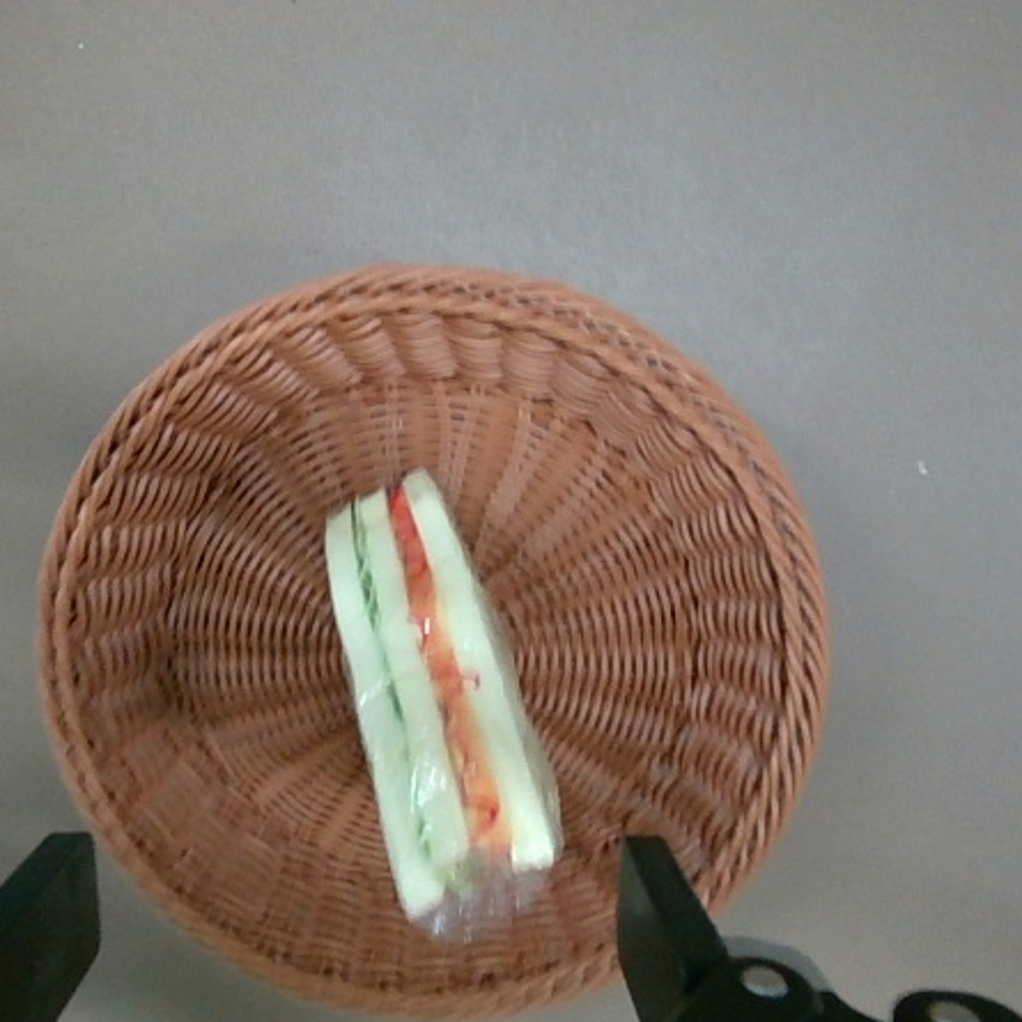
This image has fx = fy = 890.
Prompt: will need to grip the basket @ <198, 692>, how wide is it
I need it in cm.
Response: 28.8

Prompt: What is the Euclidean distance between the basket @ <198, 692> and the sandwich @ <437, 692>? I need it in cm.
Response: 13.6

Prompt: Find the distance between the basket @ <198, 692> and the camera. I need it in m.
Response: 0.380

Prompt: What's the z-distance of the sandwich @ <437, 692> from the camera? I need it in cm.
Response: 29.0

